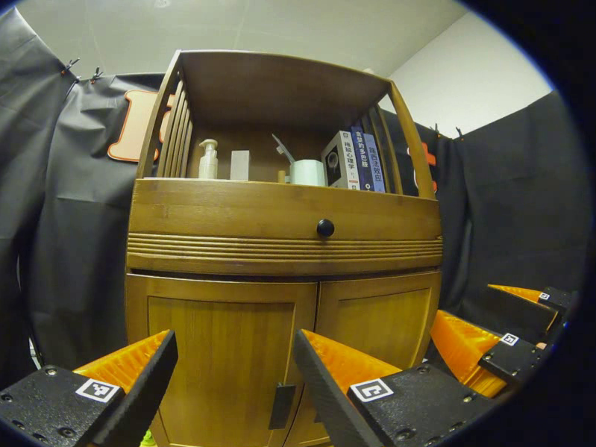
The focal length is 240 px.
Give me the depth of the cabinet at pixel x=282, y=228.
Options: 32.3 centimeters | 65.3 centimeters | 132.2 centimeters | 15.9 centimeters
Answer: 32.3 centimeters
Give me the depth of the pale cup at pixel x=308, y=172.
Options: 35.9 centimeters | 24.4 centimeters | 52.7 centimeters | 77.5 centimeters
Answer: 52.7 centimeters
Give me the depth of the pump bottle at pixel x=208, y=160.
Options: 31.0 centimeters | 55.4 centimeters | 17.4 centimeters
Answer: 55.4 centimeters
